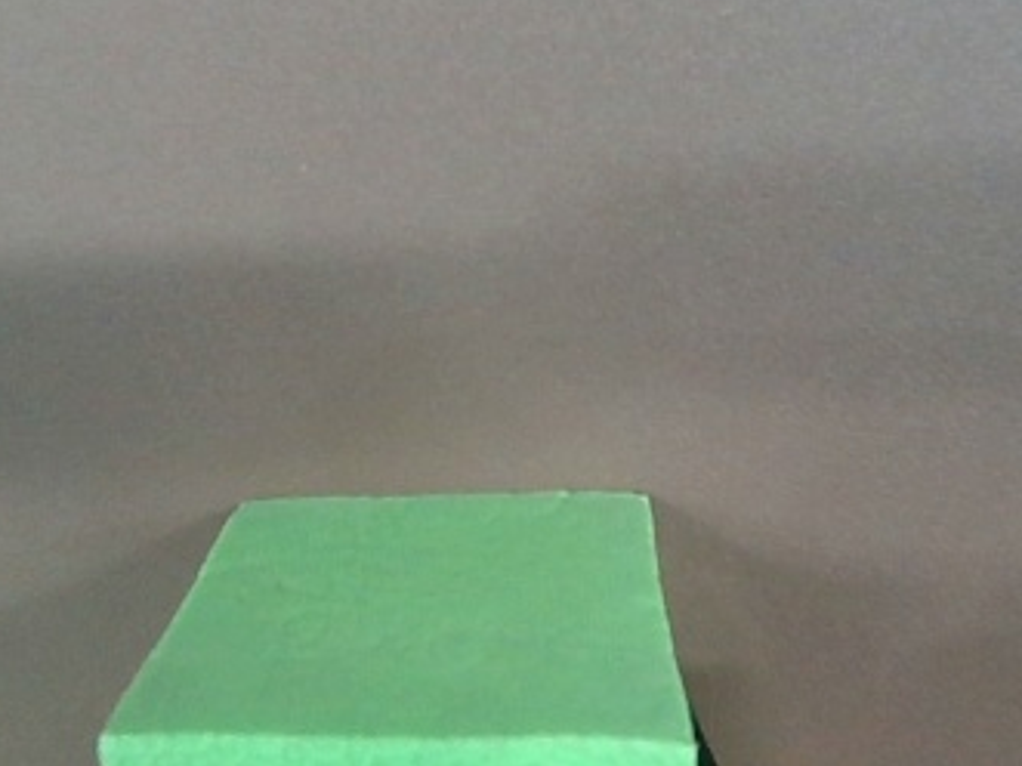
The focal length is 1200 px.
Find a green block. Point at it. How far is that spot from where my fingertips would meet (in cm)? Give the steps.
Where the fingertips would meet: pixel (431, 718), depth: about 16.4 cm
Green block: pixel (396, 758), depth: about 11.4 cm
Forward = object depth - fingertip depth = 11.4 - 16.4 = -5.0 cm
Right of the fingertips: about 0.0 cm
Down from the fingertips: about -1.4 cm
Straight-line distance = sqrt(forward^2 + right^2 + down^2) = sqrt((-5.0)^2 + 0.0^2 + (-1.4)^2) = 5.2 cm
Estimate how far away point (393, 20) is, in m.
0.16
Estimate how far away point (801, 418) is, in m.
0.17
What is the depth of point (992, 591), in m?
0.17
